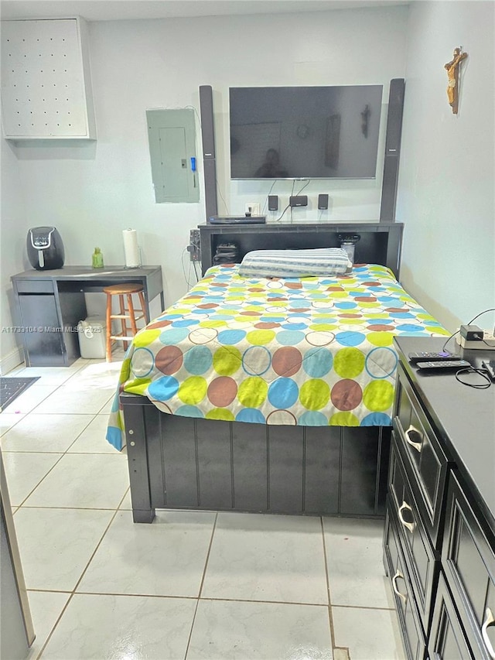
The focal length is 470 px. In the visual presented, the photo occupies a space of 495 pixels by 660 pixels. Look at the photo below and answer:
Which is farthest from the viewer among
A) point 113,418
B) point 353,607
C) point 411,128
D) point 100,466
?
point 411,128

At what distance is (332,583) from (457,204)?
5.64ft

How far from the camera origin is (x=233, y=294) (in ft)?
8.01

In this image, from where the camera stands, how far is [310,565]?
1.69 metres

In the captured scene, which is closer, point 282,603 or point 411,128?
point 282,603

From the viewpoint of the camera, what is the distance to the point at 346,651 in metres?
1.38

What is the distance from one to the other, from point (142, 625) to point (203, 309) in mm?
1218

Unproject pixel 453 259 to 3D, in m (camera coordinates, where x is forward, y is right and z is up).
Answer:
(2.26, 0.99, 0.34)

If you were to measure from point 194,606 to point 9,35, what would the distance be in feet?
12.2

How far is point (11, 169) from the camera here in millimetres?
3582

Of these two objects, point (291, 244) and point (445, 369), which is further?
point (291, 244)

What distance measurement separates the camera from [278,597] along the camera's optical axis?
156 centimetres

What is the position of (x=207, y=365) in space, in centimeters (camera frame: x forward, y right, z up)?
(173, -15, -13)

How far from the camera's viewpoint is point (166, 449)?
182 cm

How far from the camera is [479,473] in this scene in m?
0.77

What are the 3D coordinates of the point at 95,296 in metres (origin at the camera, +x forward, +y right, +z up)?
(3.97, -1.28, 0.28)

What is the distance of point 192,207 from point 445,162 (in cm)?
194

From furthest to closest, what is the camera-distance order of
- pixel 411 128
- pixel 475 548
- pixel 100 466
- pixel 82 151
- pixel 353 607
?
pixel 82 151
pixel 411 128
pixel 100 466
pixel 353 607
pixel 475 548

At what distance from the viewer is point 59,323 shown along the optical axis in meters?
3.54

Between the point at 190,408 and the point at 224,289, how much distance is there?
0.98 m

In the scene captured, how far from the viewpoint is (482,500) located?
28.5 inches

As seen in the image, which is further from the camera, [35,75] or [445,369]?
[35,75]

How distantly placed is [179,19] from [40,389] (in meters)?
2.76
